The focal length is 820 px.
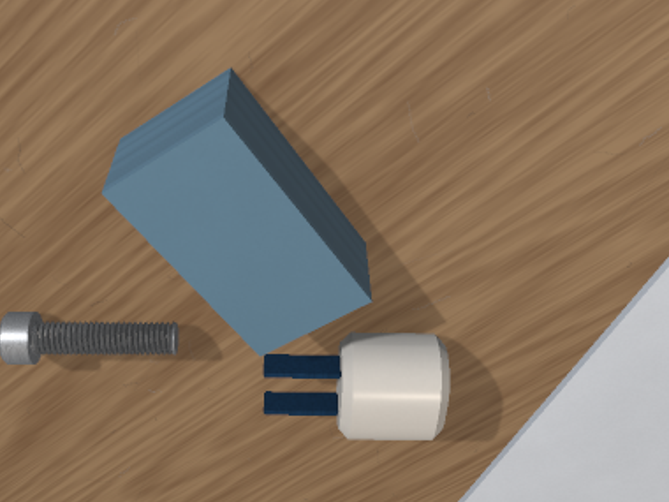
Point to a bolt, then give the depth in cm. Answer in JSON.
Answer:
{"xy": [80, 337], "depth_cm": 18.8}

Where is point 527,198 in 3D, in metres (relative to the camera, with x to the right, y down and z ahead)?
(0.041, -0.011, 0.179)

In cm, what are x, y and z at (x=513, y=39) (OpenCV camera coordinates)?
(3.4, -4.0, 15.7)

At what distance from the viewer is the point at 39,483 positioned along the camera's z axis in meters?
0.232

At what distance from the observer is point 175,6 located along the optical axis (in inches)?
5.94

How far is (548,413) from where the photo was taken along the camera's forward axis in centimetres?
21.8

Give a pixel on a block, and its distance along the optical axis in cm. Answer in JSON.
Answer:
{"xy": [240, 215], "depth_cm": 15.5}

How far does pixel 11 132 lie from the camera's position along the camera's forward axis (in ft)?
0.541

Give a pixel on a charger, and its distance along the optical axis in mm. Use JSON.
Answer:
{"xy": [374, 386], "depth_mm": 185}

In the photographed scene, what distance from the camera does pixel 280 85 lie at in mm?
161

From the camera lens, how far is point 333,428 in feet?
0.729

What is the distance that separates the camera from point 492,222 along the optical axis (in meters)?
0.183

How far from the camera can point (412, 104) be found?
165 mm
